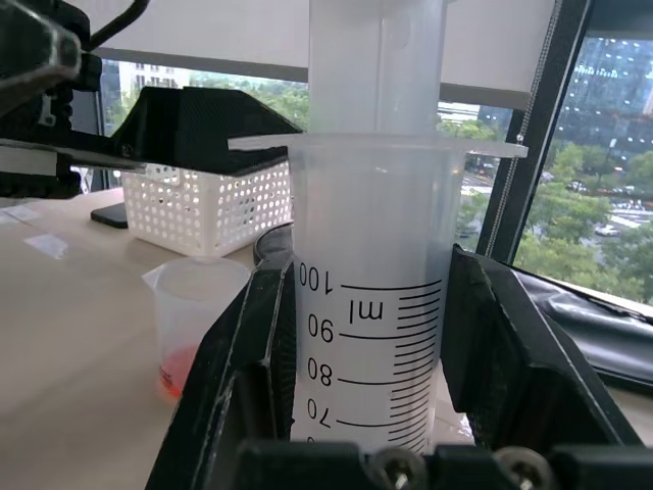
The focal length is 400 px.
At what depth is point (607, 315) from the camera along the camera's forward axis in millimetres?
464

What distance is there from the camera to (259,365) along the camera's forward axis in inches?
2.38

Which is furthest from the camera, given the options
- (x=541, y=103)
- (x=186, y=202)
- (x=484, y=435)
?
(x=541, y=103)

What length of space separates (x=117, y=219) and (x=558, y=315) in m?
0.563

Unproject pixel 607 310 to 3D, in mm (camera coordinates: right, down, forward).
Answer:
(342, 79, 474)

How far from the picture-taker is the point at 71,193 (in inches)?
5.18

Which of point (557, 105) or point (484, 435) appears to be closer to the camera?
point (484, 435)

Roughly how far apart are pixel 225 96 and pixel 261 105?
13 millimetres

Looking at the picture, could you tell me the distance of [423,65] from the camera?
0.077 metres

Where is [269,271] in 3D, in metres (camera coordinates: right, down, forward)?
(-0.011, 0.005, 0.084)

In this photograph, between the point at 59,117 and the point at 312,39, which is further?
the point at 59,117

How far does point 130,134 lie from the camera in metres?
0.139

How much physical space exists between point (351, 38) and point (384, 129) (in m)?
0.018

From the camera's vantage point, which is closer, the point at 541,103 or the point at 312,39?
the point at 312,39

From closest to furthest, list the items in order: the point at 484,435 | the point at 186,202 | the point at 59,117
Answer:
the point at 484,435
the point at 59,117
the point at 186,202

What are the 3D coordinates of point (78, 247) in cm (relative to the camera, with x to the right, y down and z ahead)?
(-29.9, 0.3, 48.2)

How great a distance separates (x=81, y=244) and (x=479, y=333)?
53.0 cm

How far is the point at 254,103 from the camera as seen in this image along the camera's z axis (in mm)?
121

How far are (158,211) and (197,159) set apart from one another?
0.367m

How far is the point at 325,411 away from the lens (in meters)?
0.088

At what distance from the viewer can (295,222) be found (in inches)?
3.40

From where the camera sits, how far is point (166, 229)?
0.470 m

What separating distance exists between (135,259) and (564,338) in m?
0.471
